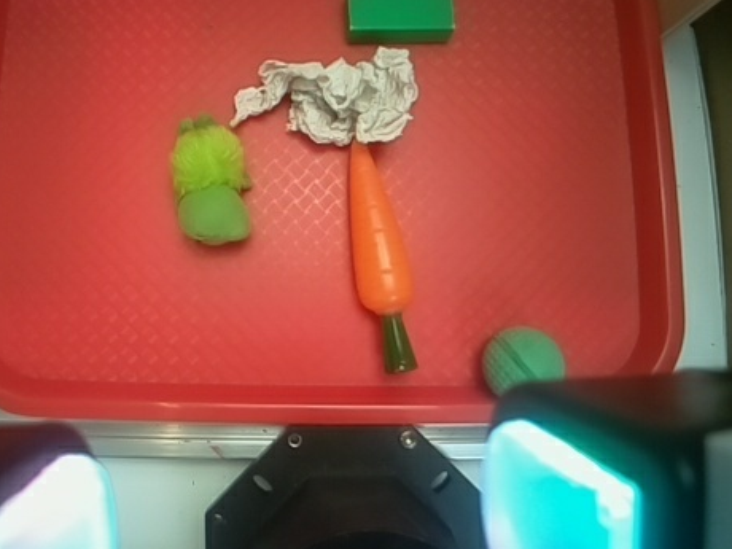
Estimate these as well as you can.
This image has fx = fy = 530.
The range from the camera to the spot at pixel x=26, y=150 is 272 mm.
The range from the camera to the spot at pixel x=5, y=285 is 264 mm.
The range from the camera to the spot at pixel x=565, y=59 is 322 mm.
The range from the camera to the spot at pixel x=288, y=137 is 292 mm.
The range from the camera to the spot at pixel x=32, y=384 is 258 mm.
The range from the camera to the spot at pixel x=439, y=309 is 296 mm.
